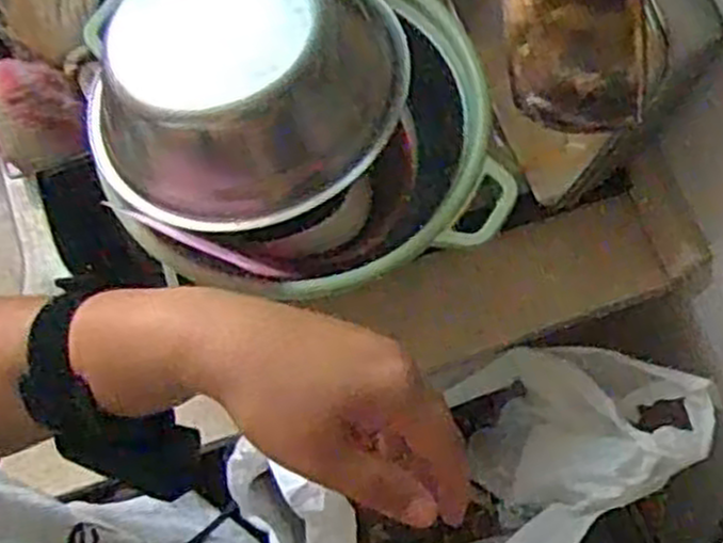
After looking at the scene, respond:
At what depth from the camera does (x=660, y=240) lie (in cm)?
59.7

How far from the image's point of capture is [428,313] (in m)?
0.642

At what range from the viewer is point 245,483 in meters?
0.551

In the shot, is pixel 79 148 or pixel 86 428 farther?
pixel 79 148

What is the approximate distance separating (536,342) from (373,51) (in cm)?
27.2

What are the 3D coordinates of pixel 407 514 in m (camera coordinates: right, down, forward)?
(0.020, 0.102, 0.357)

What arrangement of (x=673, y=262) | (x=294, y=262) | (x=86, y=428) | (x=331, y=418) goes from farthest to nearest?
(x=673, y=262), (x=294, y=262), (x=86, y=428), (x=331, y=418)

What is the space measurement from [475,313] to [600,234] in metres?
0.108

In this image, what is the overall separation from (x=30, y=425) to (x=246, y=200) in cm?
16.3

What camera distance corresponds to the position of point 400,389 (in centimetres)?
34.8

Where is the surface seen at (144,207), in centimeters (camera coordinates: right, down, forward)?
(-12.2, -3.6, 48.5)

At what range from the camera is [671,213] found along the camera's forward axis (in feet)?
1.942

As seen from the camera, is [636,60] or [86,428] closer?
[636,60]

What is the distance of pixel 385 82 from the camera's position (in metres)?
0.473

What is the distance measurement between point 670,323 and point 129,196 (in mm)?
399

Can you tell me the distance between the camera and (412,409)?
35.0cm

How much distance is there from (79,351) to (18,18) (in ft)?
1.169

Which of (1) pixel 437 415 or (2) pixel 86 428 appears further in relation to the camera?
(2) pixel 86 428

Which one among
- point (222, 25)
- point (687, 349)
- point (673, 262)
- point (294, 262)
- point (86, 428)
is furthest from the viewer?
point (687, 349)

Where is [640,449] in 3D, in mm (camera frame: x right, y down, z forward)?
(173, 110, 522)

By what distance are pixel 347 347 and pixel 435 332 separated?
0.972 ft

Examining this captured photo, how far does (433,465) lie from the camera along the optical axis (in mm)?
355

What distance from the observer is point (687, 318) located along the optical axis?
64.2cm
